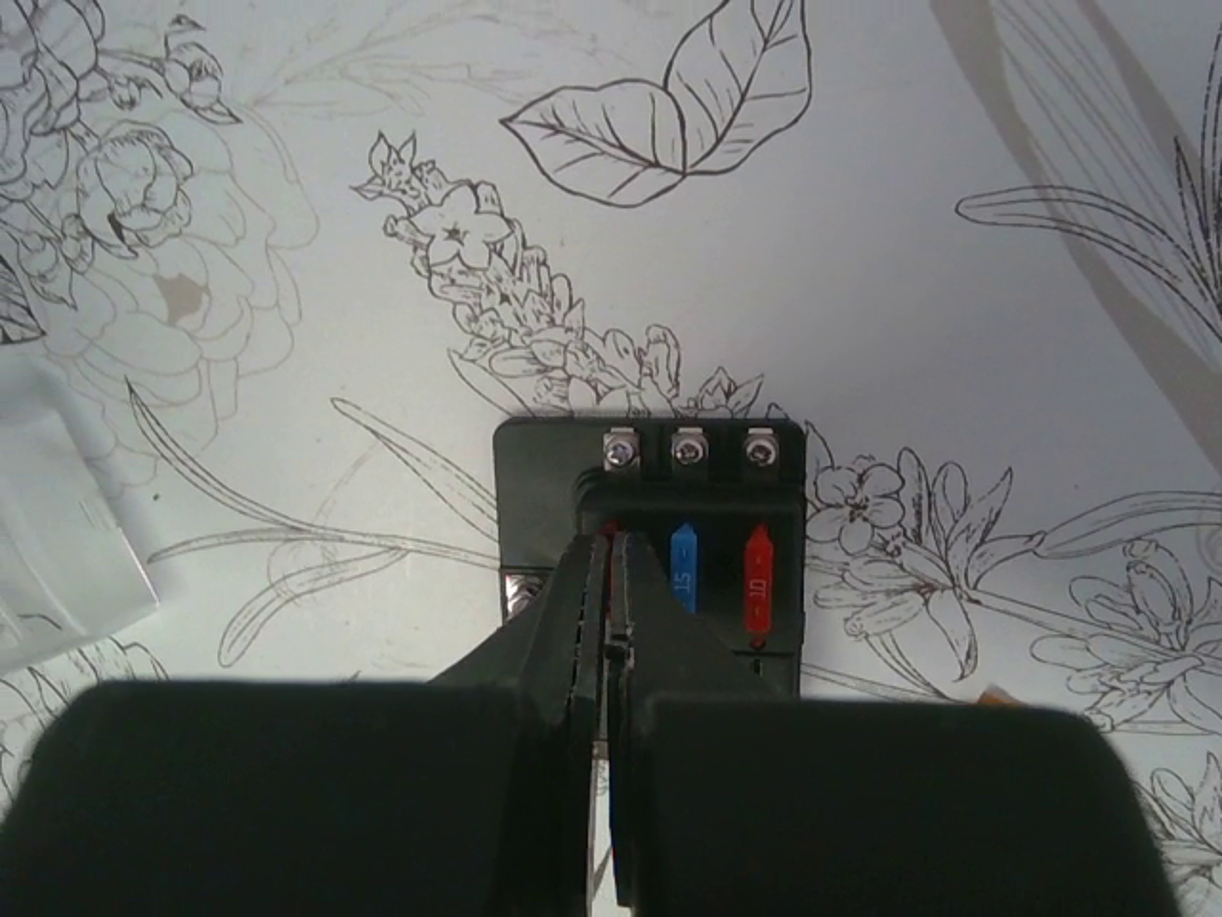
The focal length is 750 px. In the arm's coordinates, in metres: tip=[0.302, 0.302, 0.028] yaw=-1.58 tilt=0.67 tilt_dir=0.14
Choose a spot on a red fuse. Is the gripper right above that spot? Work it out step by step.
Red fuse: at (757, 545)
Going straight down, the gripper lands at: (608, 513)
Error right in the picture ≈ 0.034 m
Error up in the picture ≈ -0.002 m
Picture right, in the arm's axes = (cos(yaw), sin(yaw)) = (cos(-1.58), sin(-1.58)) = (-0.009, -1.000)
Picture up, in the arm's axes = (-sin(yaw), cos(yaw)) = (1.000, -0.009)
Move = error right * picture right + error up * picture up = 0.034 * (-0.009, -1.000) + (-0.002) * (1.000, -0.009) = (-0.002, -0.034) m
New position = tip + move = (0.302, 0.302) + (-0.002, -0.034) = (0.300, 0.268) m
Distance to move = sqrt((-0.002)^2 + (-0.034)^2) = 0.034 m
Lined up (within 0.02 m)? 0.034 >= 0.02, so no
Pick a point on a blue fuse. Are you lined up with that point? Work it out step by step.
Blue fuse: at (684, 535)
Going straight down, the gripper lands at: (608, 513)
Error right in the picture ≈ 0.019 m
Error up in the picture ≈ 0.000 m
Picture right, in the arm's axes = (cos(yaw), sin(yaw)) = (cos(-1.58), sin(-1.58)) = (-0.009, -1.000)
Picture up, in the arm's axes = (-sin(yaw), cos(yaw)) = (1.000, -0.009)
Move = error right * picture right + error up * picture up = 0.019 * (-0.009, -1.000) + 0.000 * (1.000, -0.009) = (0.000, -0.019) m
New position = tip + move = (0.302, 0.302) + (0.000, -0.019) = (0.302, 0.283) m
Distance to move = sqrt(0.000^2 + (-0.019)^2) = 0.019 m
Lined up (within 0.02 m)? 0.019 < 0.02, so yes
